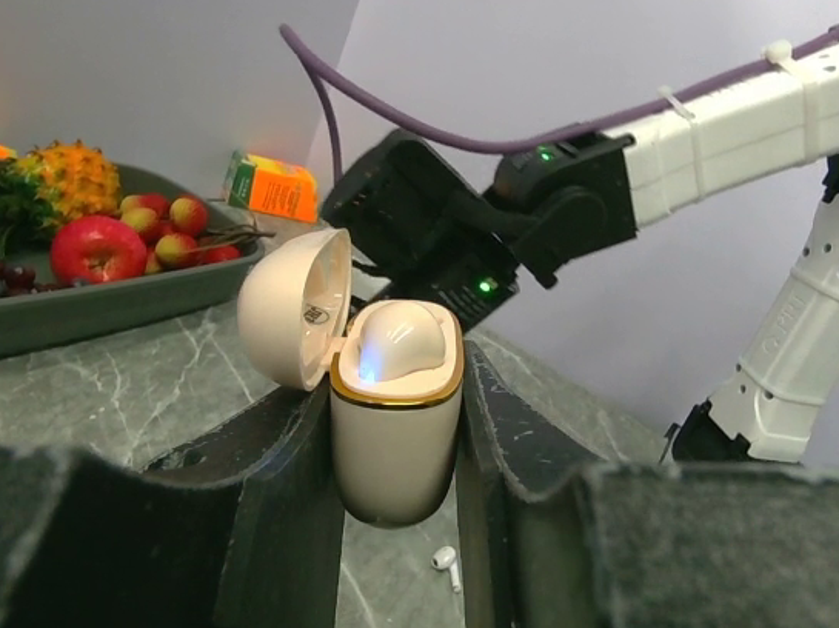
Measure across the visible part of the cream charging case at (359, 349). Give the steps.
True size ≈ 5.2 cm
Opposite edges: (290, 242), (449, 487)
Size in the image = √((449 − 290)² + (487 − 242)²) = 292 px
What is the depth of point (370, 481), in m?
0.101
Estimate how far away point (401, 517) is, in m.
0.104
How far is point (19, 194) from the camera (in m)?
0.556
